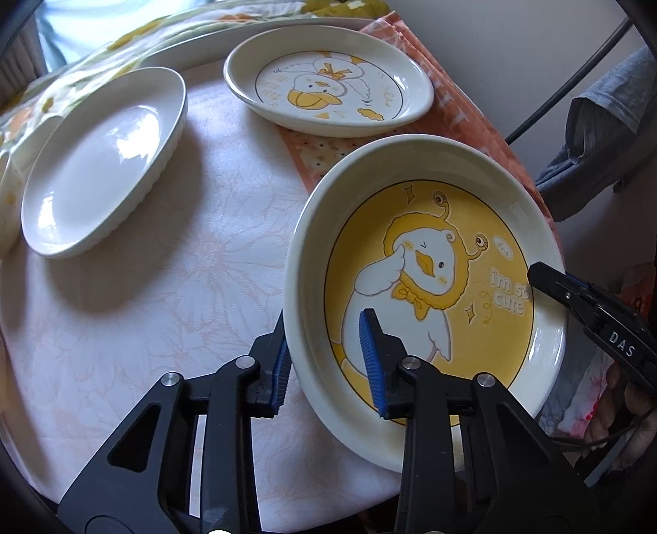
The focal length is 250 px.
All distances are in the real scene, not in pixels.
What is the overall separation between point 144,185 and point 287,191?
3.51 inches

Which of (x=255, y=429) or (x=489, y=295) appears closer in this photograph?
(x=255, y=429)

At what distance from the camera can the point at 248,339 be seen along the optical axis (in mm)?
122

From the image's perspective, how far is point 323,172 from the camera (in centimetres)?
15.9

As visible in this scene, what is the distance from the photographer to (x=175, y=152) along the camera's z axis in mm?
149

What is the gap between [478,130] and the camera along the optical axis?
0.159m

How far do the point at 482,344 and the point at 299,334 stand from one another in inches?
4.34

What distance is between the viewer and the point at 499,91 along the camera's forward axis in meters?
0.472

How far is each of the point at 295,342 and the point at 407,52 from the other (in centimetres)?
26.0

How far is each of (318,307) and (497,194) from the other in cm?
14.6

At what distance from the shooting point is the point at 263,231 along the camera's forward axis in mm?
141

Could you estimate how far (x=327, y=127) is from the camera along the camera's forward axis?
0.464 feet

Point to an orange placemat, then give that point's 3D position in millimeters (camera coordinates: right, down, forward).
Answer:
(464, 123), at (111, -105, 166)

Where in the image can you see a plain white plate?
(103, 160)

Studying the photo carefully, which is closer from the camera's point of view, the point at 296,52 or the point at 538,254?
the point at 538,254

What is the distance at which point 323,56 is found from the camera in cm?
20.4

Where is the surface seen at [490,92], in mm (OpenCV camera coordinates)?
(456, -451, 502)

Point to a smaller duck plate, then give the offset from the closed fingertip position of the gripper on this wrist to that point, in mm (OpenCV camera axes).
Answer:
(329, 90), offset (0, -173, 56)

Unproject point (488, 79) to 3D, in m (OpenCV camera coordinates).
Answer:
(0.450, -0.486, 0.484)

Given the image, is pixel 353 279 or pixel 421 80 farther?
pixel 421 80
